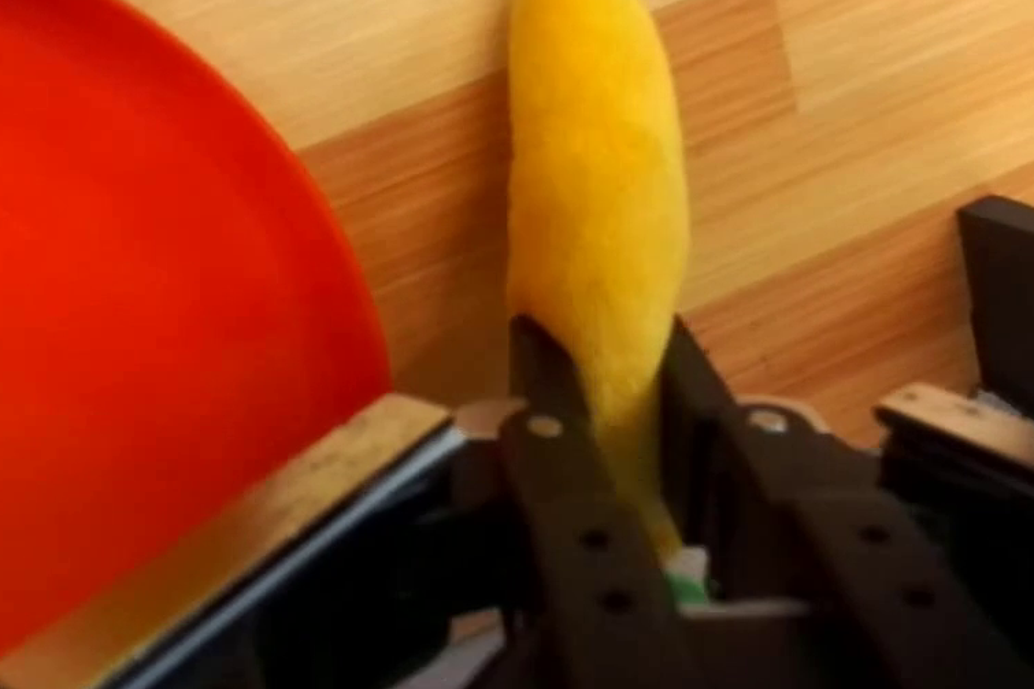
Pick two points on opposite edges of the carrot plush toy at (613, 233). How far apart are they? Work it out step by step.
True size ≈ 2.8 cm
Opposite edges: (509, 233), (691, 234)
Size in pixels = √((691 − 509)² + (234 − 233)²) = 182 px
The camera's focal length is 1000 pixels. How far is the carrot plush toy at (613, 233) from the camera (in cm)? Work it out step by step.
Depth = focal length × true size / size in pixels = 1000 × 2.8 / 182 = 15.4 cm
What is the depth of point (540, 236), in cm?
15.5
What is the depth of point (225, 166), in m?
0.169
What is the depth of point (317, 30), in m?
0.173
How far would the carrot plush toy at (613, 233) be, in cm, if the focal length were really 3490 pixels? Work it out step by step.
Depth = focal length × true size / size in pixels = 3490 × 2.8 / 182 = 53.7 cm
